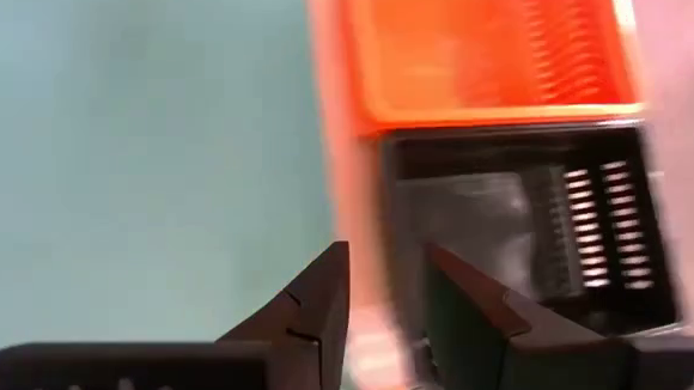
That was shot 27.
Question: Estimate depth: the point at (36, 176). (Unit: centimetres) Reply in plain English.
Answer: Roughly 31.6 cm.

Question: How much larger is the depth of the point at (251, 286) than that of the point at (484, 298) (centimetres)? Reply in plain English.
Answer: About 26.9 cm.

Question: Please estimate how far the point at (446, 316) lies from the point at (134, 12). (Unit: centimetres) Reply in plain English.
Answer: Just about 39.1 cm.

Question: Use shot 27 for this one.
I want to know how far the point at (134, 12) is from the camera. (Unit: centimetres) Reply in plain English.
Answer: Around 35.3 cm.

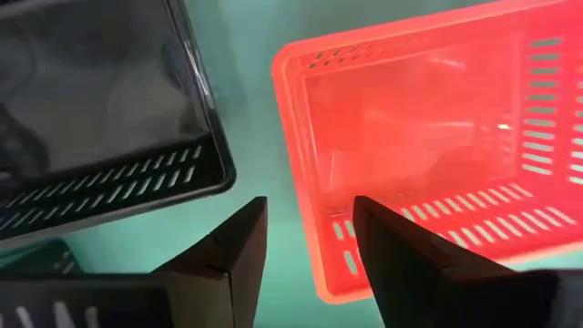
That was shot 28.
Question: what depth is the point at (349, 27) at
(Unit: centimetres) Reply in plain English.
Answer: The point at (349, 27) sits about 15.4 cm away.

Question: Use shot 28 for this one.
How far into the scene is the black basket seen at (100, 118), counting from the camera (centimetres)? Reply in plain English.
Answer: About 15.7 cm.

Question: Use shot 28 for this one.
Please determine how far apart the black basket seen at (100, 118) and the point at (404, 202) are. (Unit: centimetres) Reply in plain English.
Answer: It's about 18.0 cm.

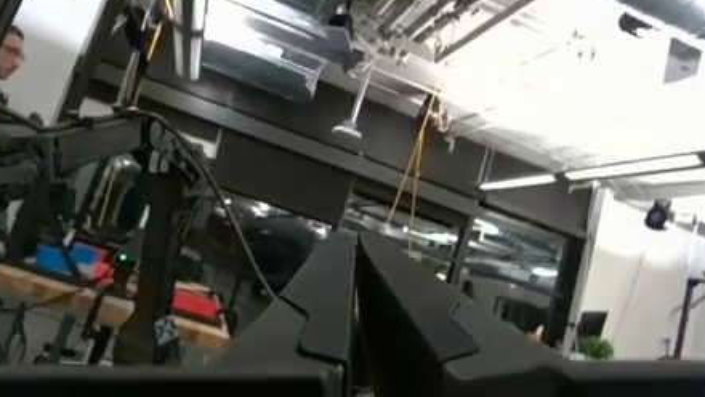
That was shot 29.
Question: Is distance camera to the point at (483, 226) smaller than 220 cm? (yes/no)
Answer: no

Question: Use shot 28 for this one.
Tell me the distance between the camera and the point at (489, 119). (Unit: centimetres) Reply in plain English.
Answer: 17.4 cm or so.

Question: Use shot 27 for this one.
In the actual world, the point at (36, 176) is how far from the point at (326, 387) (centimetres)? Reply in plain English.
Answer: Roughly 35.3 cm.

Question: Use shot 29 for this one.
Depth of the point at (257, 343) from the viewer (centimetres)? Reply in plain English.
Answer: Roughly 6.4 cm.

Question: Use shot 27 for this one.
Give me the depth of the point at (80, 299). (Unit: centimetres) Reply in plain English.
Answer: I'd estimate 30.9 cm.

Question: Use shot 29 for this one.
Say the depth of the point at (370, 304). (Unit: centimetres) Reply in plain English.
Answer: I'd estimate 9.4 cm.

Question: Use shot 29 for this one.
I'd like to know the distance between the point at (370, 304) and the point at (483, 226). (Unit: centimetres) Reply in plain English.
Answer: Somewhere around 491.5 cm.

